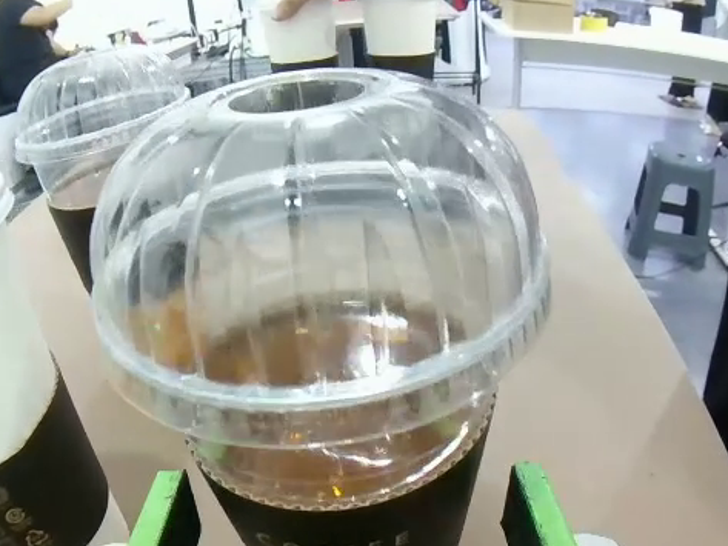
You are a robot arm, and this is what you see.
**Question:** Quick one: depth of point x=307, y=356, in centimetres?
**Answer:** 7.7

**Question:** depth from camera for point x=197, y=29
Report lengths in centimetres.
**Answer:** 235.9

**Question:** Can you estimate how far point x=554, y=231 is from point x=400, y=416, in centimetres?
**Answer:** 37.3

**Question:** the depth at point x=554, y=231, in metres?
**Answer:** 0.418

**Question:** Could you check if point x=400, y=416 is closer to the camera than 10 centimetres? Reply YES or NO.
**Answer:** YES

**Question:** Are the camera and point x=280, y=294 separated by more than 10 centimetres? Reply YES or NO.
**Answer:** NO

